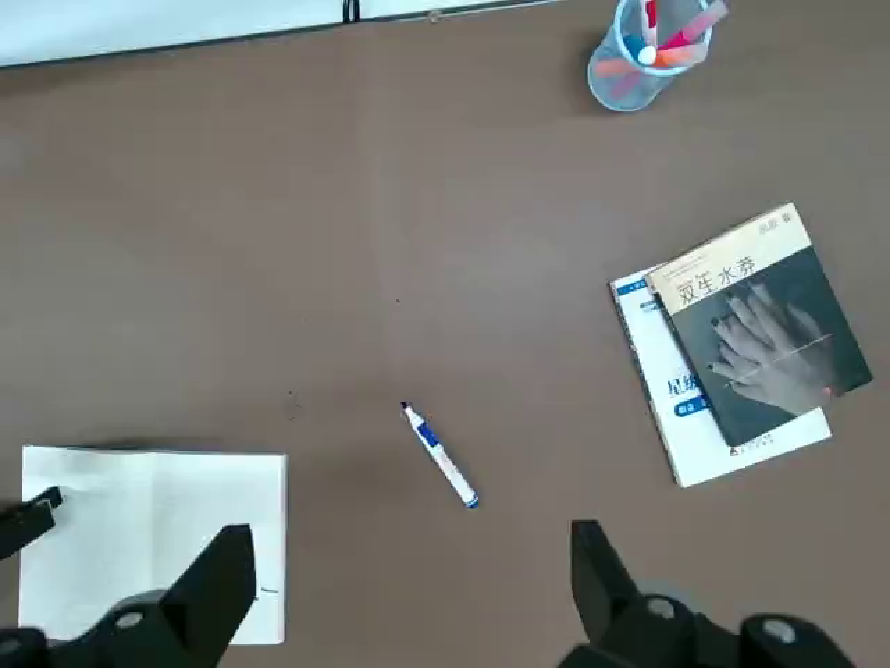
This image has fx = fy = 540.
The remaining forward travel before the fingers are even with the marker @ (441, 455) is 41.6 centimetres.
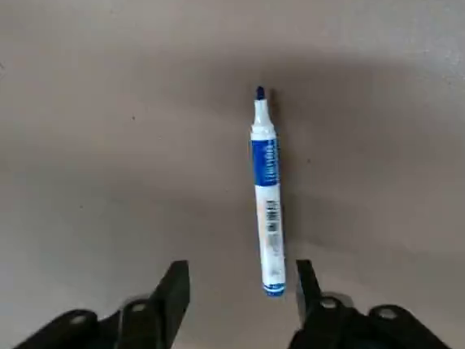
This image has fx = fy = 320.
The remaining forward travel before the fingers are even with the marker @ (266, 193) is 3.9 centimetres.
